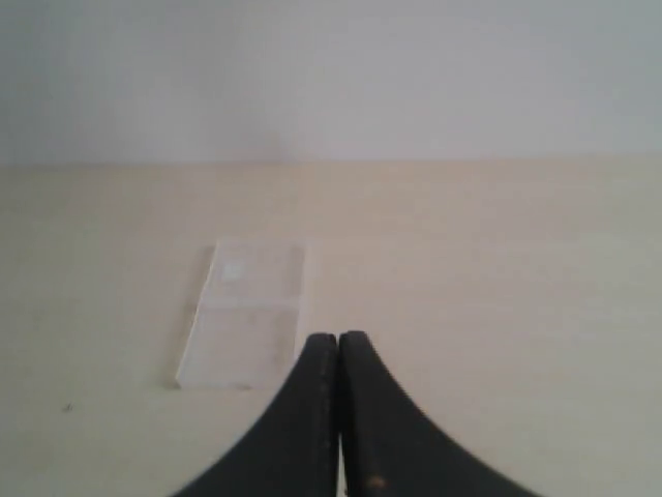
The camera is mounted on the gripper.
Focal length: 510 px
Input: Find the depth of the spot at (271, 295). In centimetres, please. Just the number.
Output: 53.0
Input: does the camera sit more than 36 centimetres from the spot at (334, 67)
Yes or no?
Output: Yes
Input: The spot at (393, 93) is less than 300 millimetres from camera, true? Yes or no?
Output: No
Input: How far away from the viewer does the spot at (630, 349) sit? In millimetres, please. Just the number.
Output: 452
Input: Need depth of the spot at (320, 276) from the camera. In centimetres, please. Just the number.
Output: 54.4
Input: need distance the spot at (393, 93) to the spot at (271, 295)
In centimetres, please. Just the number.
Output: 28.6
